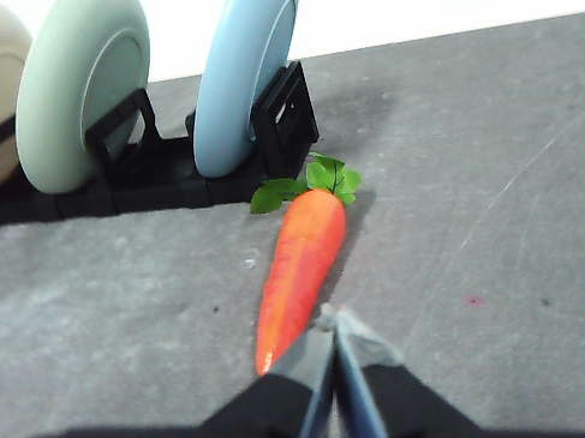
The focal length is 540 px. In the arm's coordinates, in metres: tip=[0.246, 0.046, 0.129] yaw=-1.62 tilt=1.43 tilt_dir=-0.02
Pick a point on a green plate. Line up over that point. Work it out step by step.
Green plate: pixel (81, 77)
Spot straight below the gripper: below the image
Gap right in the image ~ -0.192 m
Gap up in the image ~ 0.302 m
Image right, in the arm's axes = (cos(yaw), sin(yaw)) = (cos(-1.62), sin(-1.62)) = (-0.049, -0.999)
Image up, in the arm's axes = (-sin(yaw), cos(yaw)) = (0.999, -0.049)
Move = gap right * image right + gap up * image up = -0.192 * (-0.049, -0.999) + 0.302 * (0.999, -0.049) = (0.311, 0.177) m
Target = tip + move = (0.246, 0.046) + (0.311, 0.177) = (0.557, 0.223) m
Length of the move = sqrt(0.311**2 + 0.177**2) = 0.358 m
Already lined up (within 0.02 m)? 0.358 >= 0.02, so no
